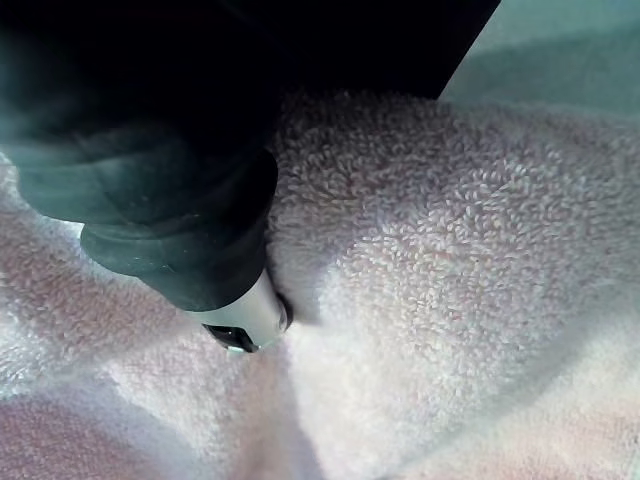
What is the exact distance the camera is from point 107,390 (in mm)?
101

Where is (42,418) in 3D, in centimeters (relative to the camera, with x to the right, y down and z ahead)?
(-9.1, 5.6, 9.8)

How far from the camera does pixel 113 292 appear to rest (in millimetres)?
85

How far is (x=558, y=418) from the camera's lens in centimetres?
11.1

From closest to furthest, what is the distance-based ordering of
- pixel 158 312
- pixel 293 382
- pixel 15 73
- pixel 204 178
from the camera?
pixel 15 73 → pixel 204 178 → pixel 158 312 → pixel 293 382

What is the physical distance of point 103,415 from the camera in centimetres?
10.3

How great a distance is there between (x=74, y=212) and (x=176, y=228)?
0.022 m

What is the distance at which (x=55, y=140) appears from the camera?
4.9 cm

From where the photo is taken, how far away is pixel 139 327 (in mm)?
91

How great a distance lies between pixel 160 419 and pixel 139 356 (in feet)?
0.098

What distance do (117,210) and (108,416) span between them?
0.275 feet

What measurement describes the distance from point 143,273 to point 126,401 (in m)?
0.067

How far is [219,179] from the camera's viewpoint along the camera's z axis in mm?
67

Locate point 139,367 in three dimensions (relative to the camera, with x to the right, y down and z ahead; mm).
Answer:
(-57, 38, 99)

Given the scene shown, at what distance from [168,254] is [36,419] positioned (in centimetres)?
8.8

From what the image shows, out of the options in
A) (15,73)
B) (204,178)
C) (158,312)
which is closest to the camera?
(15,73)

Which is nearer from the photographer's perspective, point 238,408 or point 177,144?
point 177,144

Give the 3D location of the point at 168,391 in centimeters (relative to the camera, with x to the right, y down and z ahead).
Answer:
(-5.0, 4.8, 10.3)

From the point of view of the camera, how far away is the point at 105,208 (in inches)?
2.44

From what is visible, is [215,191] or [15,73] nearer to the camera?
[15,73]

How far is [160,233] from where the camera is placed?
6.7cm

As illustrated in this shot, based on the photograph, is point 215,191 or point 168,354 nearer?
point 215,191

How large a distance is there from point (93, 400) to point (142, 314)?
41 mm
